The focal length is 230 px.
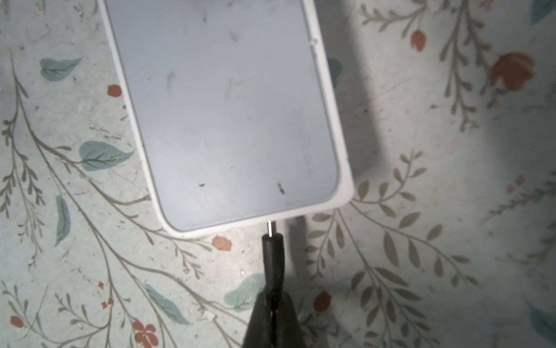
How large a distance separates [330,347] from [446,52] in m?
0.12

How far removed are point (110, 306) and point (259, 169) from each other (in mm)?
117

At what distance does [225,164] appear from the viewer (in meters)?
0.08

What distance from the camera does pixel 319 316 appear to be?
0.325 feet

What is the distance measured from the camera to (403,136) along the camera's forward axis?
0.09 meters

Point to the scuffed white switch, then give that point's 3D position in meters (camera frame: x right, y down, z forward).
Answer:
(225, 97), at (-0.017, -0.023, 0.075)

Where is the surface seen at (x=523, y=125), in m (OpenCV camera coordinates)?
(0.081, -0.015, 0.077)

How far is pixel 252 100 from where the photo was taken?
73mm

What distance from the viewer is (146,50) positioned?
7.9 centimetres

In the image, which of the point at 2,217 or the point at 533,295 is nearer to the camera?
the point at 533,295

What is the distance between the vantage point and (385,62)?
0.08m

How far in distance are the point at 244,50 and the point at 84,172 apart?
104 millimetres

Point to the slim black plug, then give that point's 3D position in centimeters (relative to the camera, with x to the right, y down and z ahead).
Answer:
(273, 253), at (-0.2, 2.7, 8.3)

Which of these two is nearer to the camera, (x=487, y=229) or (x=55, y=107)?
(x=487, y=229)

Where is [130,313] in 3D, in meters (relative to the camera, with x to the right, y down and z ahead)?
(-0.077, 0.068, 0.120)

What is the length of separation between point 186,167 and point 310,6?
0.06 meters

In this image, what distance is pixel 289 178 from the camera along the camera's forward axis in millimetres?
73

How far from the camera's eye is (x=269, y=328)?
7.3 centimetres
